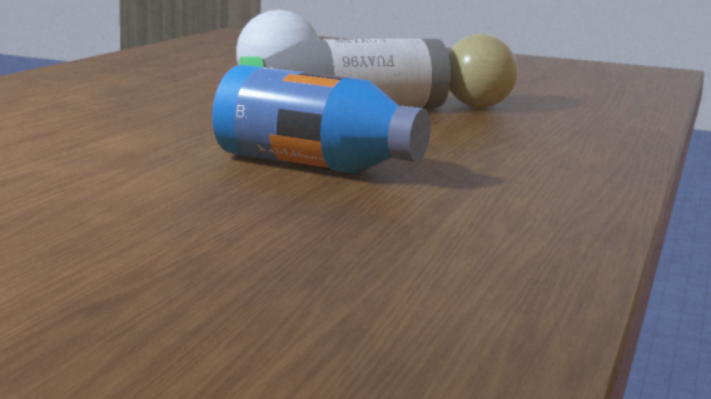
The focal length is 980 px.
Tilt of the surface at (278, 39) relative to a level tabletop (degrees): 63 degrees
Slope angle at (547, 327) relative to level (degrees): 0 degrees
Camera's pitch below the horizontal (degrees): 17 degrees
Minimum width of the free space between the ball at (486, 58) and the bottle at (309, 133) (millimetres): 164 mm
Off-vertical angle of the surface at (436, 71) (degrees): 12 degrees
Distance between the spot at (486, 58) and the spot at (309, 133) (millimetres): 226 mm
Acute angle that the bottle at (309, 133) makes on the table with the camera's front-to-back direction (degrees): 64 degrees
